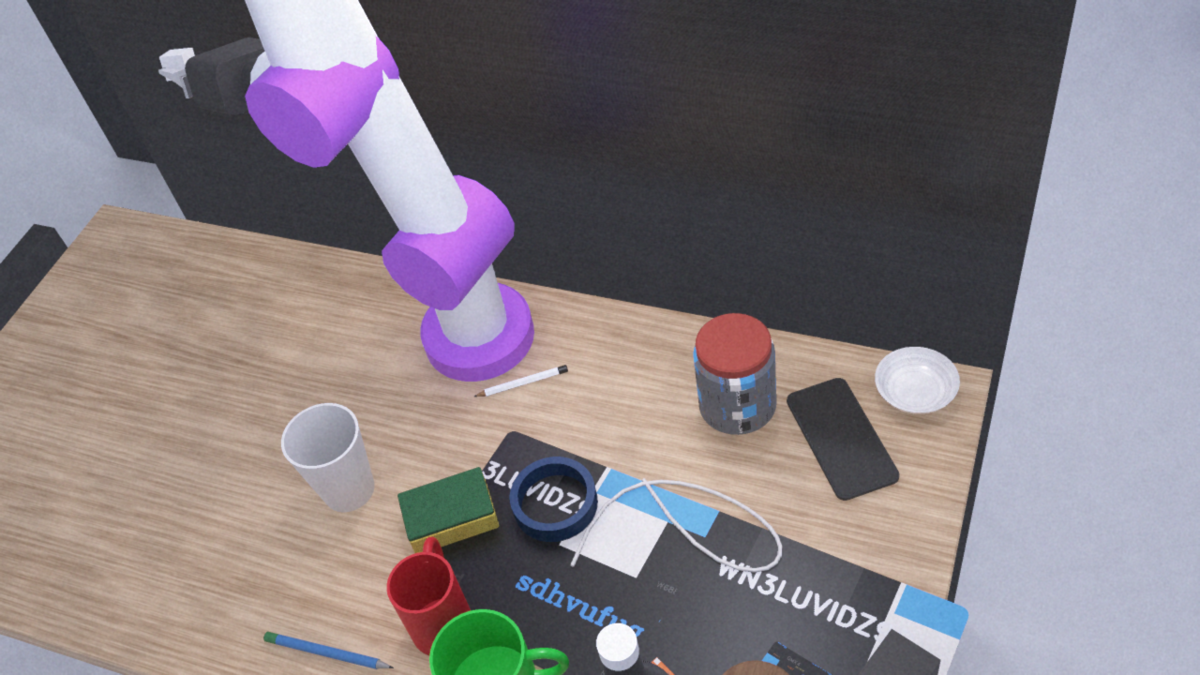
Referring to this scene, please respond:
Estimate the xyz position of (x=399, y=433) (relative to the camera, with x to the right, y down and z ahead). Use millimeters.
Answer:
(-234, 113, 1432)

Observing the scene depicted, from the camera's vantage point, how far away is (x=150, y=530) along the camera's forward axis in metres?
1.392

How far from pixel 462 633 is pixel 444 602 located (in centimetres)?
4.5

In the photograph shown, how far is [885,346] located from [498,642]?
680 mm

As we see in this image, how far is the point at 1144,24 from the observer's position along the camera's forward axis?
303.8 centimetres

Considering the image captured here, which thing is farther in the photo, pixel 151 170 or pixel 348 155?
pixel 151 170

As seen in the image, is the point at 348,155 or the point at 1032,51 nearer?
the point at 1032,51

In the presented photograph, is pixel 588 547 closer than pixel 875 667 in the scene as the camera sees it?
No

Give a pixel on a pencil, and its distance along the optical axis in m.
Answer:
[523, 381], 1.447 m

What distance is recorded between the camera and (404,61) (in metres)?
1.507

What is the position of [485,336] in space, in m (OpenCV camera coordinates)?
(-0.136, -0.002, 1.448)

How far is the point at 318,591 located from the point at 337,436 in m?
0.171

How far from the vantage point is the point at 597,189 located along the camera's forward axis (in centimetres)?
156.9

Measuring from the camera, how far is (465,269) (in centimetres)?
132.9

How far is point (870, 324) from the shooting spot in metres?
1.590

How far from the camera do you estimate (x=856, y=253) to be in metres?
1.497

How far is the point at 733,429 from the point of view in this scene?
1357 millimetres

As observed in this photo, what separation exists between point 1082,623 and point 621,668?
1453mm
